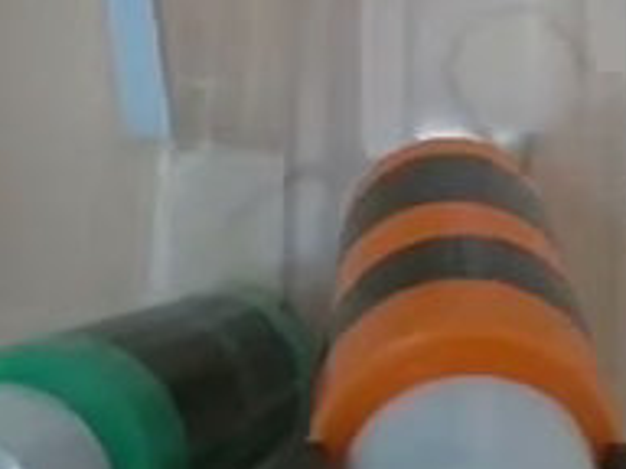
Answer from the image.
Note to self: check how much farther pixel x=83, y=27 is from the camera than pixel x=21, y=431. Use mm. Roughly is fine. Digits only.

104

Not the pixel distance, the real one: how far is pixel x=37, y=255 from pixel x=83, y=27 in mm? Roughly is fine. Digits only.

47

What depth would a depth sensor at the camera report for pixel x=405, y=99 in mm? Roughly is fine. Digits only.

198

